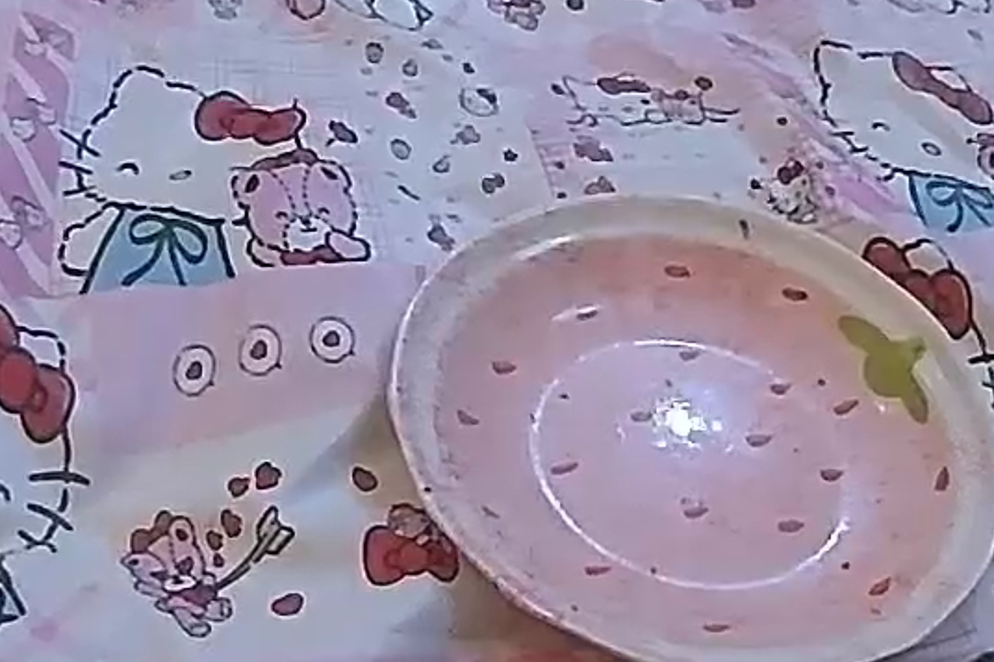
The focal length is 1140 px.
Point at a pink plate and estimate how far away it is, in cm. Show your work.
Position in the image: (675, 421)
Opposite edges: (407, 315), (989, 558)
Apparent span = sqrt((989 - 407)^2 + (558 - 315)^2) = 631 px
Physical span ≈ 19.7 cm
Depth = focal length * physical span / apparent span = 1140 * 19.7 / 631 = 35.6 cm
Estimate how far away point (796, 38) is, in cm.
53.2
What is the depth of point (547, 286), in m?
0.397
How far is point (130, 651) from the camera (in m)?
0.273
